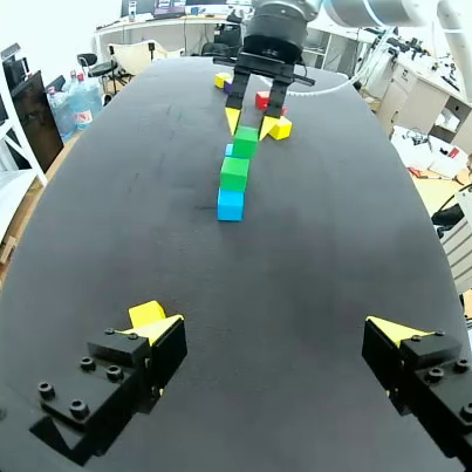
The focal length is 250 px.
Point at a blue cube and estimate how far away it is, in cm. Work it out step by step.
Pixel: (230, 207)
Edges: (230, 191), (230, 220)
Size in the image = 220 - 191 = 29 px
Actual size ~ 3.6 cm
Distance from the camera = focal length * actual size / size in the image = 250 * 3.6 / 29 = 31.0 cm
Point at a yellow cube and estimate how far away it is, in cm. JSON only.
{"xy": [146, 313], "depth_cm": 20.0}
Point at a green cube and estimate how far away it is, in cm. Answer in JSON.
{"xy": [234, 171], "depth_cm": 27.8}
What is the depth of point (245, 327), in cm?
23.9
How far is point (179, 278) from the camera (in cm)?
25.6
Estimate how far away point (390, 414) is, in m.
0.196
